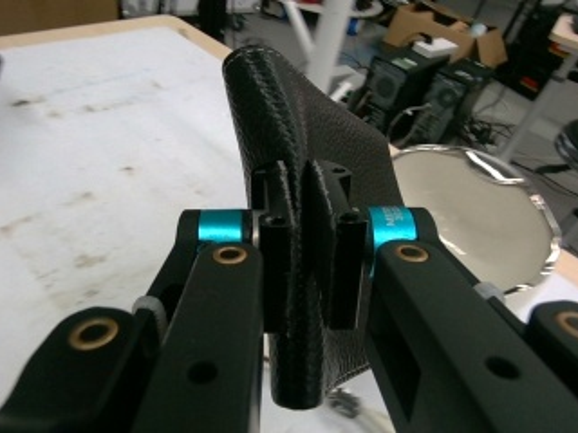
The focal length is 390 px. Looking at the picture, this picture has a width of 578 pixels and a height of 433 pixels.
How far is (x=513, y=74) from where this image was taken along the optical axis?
262.8cm

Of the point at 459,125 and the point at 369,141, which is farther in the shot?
the point at 459,125

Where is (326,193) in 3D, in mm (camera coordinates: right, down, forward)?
(9, -6, 100)

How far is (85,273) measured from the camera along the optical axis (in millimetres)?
283

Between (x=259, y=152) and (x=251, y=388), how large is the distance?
3.74 inches

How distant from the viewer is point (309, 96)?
0.16 metres

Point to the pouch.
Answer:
[307,116]

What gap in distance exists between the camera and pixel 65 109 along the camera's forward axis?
1.396ft

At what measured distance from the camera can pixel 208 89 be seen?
20.39 inches

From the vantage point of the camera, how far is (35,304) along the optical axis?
25.8cm

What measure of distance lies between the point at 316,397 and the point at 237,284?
70 millimetres

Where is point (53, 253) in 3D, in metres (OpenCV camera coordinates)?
(-0.181, 0.028, 0.289)

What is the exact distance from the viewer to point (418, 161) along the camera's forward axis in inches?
12.17

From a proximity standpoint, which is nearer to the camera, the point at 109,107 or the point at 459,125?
the point at 109,107

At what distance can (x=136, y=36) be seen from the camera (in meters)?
0.60

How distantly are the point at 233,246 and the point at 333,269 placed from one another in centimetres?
2.6

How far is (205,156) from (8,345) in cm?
24.6

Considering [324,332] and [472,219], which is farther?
[472,219]

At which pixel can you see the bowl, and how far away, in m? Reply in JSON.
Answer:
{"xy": [468, 217], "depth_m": 0.326}
